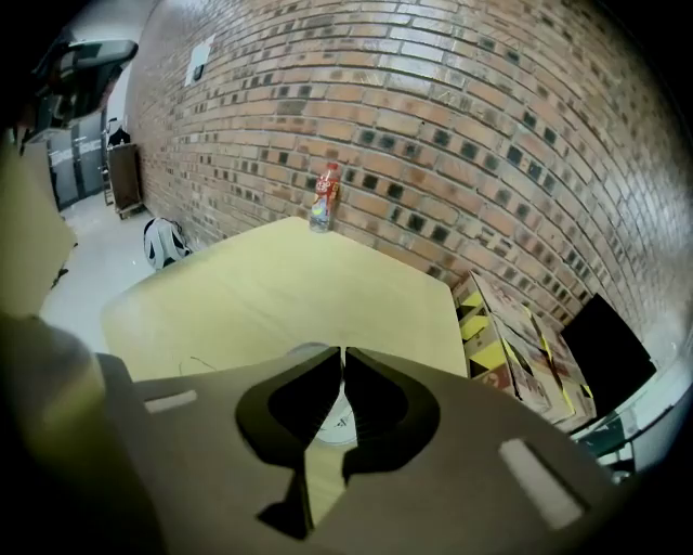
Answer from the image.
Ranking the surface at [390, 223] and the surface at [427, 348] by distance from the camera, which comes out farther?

the surface at [390, 223]

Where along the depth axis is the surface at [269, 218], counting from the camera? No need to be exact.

618 millimetres

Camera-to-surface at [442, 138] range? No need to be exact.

304 millimetres

